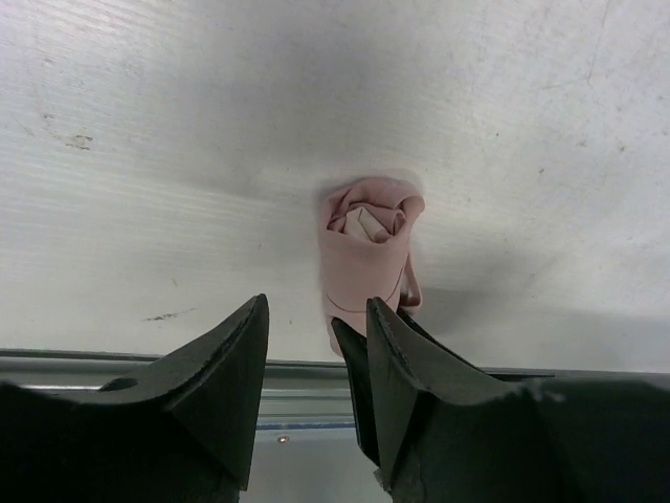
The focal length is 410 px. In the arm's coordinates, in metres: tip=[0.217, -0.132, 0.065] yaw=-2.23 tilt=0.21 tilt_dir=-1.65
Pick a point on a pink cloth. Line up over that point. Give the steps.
Pink cloth: pixel (361, 269)
Where the gripper would land: (302, 210)
Offset right in the image ≈ 0.025 m
Offset up in the image ≈ -0.025 m
Image right, in the arm's axes = (cos(yaw), sin(yaw)) = (cos(-2.23), sin(-2.23)) = (-0.612, -0.790)
Image up, in the arm's axes = (-sin(yaw), cos(yaw)) = (0.790, -0.612)
Move = offset right * image right + offset up * image up = 0.025 * (-0.612, -0.790) + (-0.025) * (0.790, -0.612) = (-0.035, -0.004) m
Goal = tip + move = (0.217, -0.132) + (-0.035, -0.004) = (0.182, -0.136) m
Length of the move = sqrt((-0.035)^2 + (-0.004)^2) = 0.035 m
Lined up before moving (within 0.02 m)? 0.035 >= 0.02, so no
